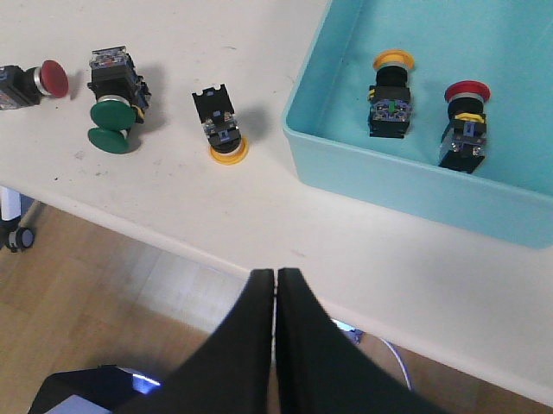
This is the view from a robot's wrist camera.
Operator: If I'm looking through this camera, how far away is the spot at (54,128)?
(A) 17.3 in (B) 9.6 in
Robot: (A)
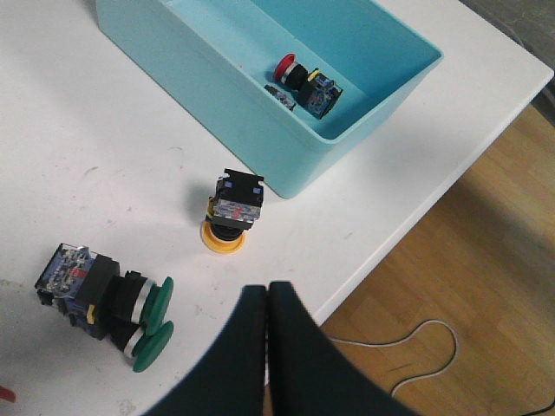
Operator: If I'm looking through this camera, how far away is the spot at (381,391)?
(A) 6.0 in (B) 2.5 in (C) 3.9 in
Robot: (B)
